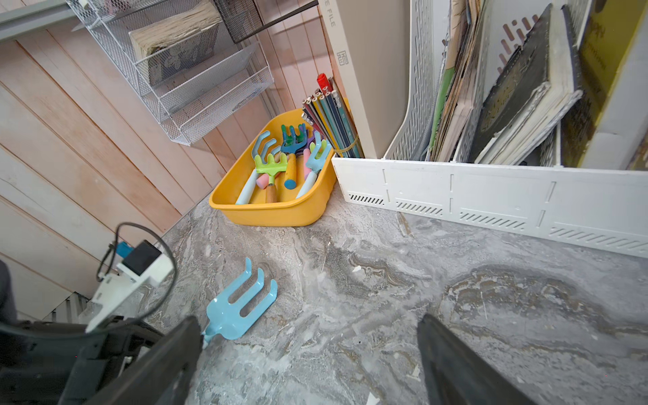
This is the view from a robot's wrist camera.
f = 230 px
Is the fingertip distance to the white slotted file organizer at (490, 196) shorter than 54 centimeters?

yes

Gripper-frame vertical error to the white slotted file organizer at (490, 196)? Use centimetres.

2.3 down

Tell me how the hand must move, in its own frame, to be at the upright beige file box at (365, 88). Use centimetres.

6.3 right, 7.8 up, 23.8 forward

